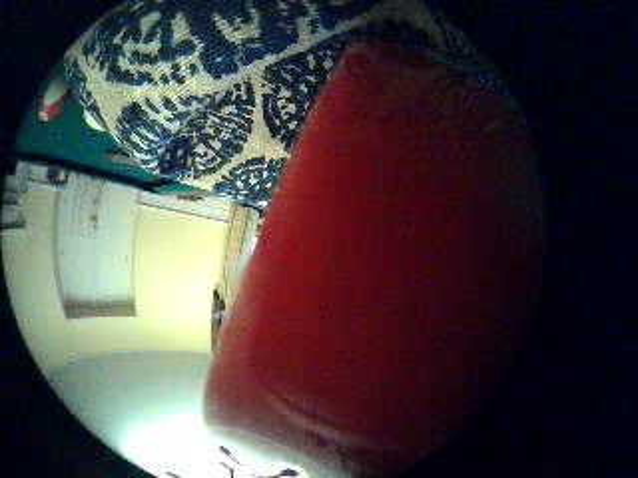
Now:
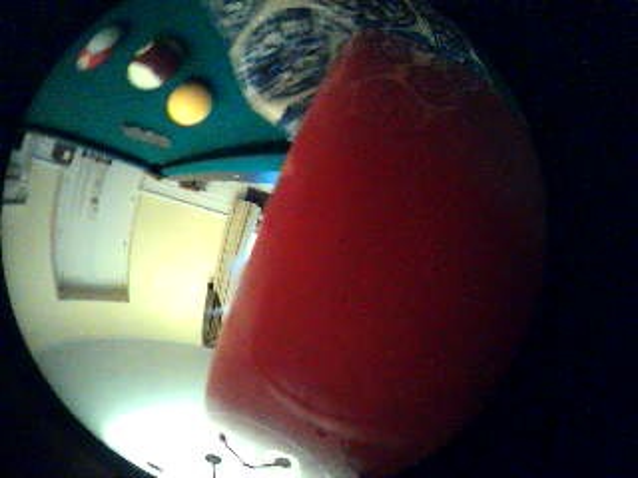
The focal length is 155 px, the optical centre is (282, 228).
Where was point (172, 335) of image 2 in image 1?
[181, 345]
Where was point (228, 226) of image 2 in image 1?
[228, 233]
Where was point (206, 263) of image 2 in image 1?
[209, 271]
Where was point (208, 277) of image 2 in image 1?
[213, 285]
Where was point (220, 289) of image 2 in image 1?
[225, 297]
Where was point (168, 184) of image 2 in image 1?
[165, 197]
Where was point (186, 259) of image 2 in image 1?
[189, 269]
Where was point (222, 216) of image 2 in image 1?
[222, 223]
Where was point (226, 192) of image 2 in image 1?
[224, 200]
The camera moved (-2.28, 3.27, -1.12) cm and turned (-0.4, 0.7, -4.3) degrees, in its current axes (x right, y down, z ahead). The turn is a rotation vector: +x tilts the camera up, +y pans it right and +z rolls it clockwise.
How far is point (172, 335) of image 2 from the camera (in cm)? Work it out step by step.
In image 1: (181, 345)
Lens distortion: too large to triangulate
Depth ≈ 219.3 cm
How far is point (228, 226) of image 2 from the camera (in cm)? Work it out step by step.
In image 1: (228, 233)
Lens distortion: small
Without the rotation = (228, 233) rotated by (0.4, -0.7, 4.3) degrees = (226, 228)
Parallax in x = 226 − 228 = -2 px, too small to triangulate
Depth ≈ 237.8 cm
